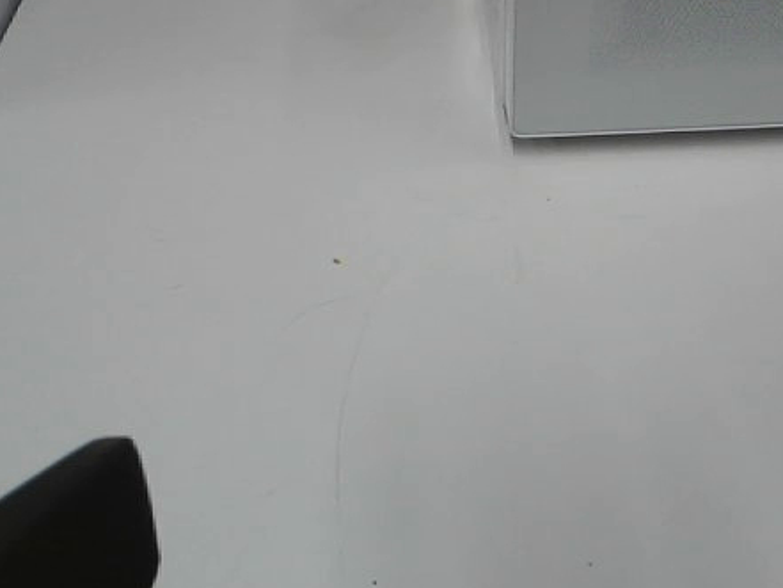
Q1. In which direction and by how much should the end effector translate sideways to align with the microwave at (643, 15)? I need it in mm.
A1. right 83

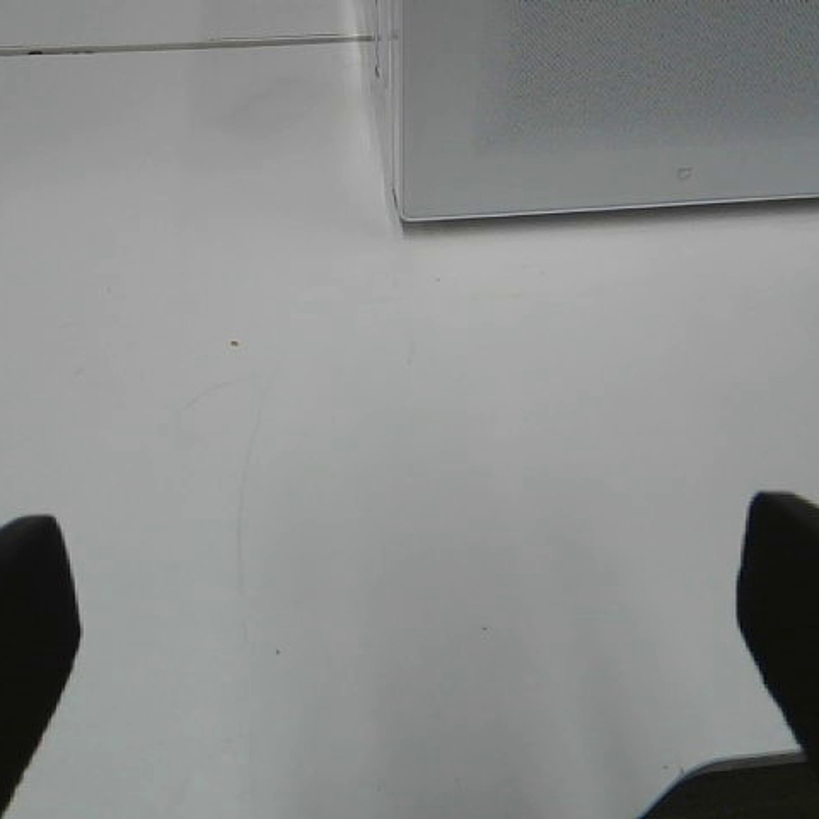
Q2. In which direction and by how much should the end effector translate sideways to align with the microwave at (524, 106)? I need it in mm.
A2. right 70

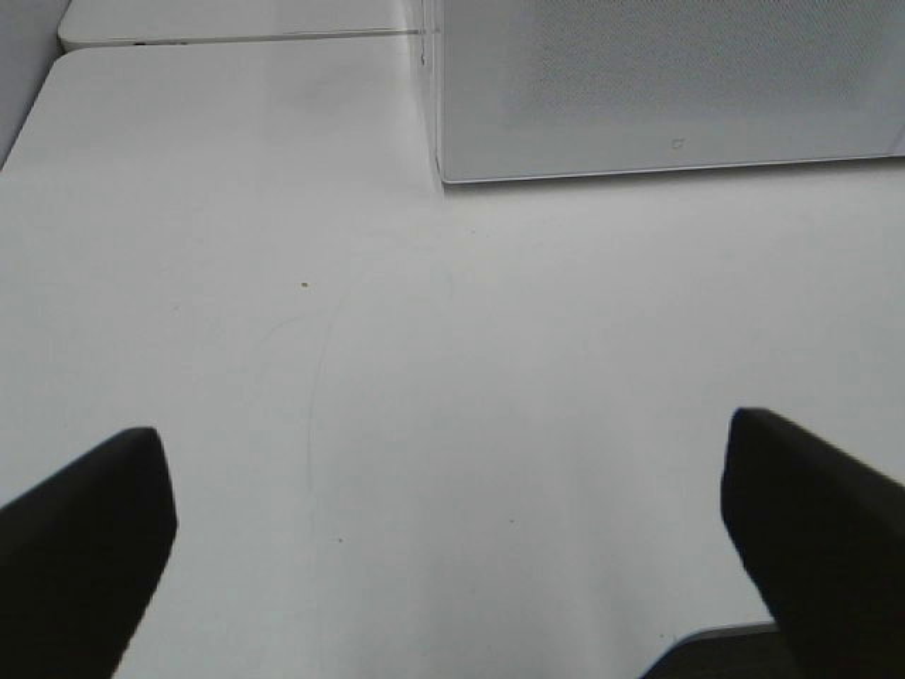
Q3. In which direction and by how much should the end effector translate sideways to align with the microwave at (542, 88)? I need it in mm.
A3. right 68

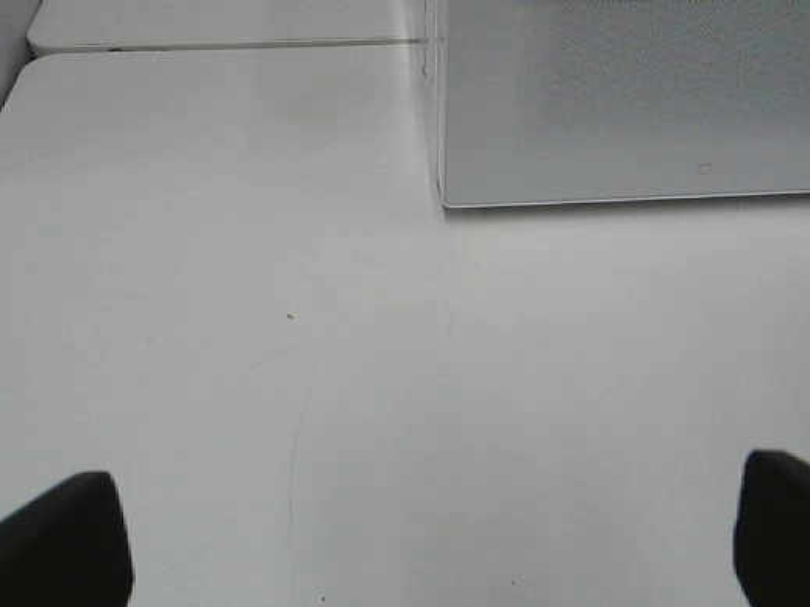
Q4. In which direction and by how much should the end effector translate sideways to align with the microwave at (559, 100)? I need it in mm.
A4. right 83

